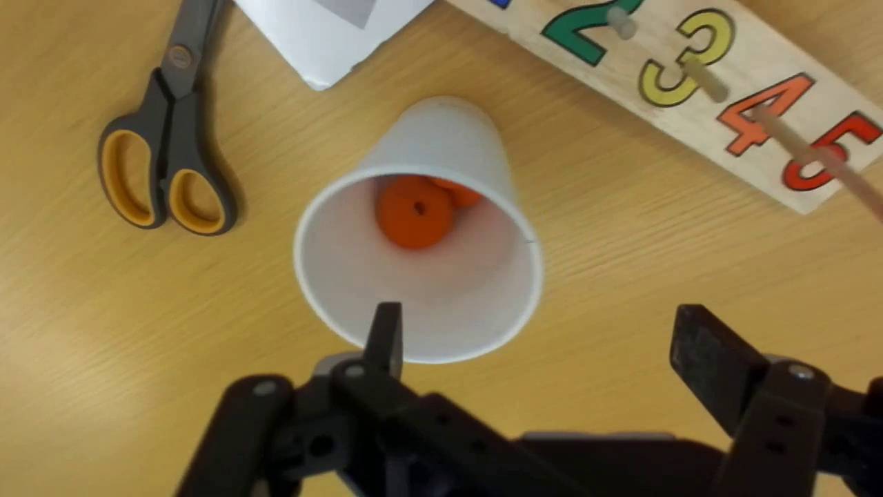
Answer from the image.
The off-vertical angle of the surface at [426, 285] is 1 degree.
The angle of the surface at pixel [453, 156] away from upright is 10 degrees.
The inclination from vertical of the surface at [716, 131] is 85 degrees.
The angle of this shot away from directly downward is 36 degrees.
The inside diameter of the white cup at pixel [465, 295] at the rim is 80 millimetres.
